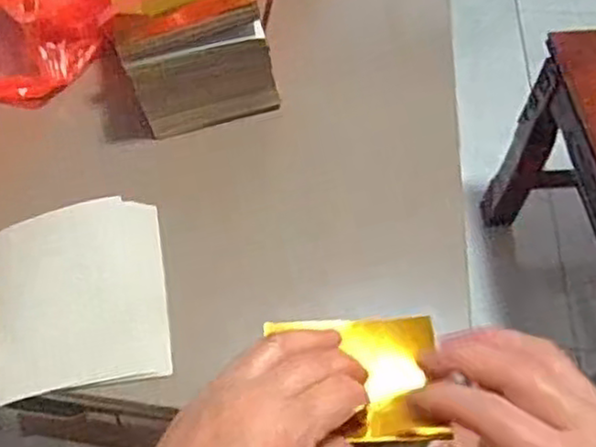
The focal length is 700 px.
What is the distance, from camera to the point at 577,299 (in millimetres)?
1376

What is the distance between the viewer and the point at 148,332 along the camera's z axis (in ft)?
1.31

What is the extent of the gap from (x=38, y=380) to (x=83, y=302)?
5.1 centimetres

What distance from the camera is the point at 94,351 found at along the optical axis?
395 millimetres

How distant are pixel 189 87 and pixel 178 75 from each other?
1.2 cm

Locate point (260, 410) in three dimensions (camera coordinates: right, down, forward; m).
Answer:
(-0.019, 0.081, 0.320)

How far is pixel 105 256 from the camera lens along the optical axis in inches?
16.71

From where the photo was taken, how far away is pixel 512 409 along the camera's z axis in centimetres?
32.3

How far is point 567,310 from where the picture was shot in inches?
55.07

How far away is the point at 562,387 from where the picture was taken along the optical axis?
32.7cm

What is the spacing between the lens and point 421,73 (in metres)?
1.78

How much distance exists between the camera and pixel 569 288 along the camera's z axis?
1.39m

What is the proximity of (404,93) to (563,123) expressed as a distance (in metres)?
0.67

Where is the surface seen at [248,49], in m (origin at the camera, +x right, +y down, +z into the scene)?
(-0.033, -0.113, 0.438)

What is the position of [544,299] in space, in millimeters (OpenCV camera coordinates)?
(444, 132, 1422)

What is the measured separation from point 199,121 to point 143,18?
82 millimetres

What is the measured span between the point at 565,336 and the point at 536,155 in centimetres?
36.6
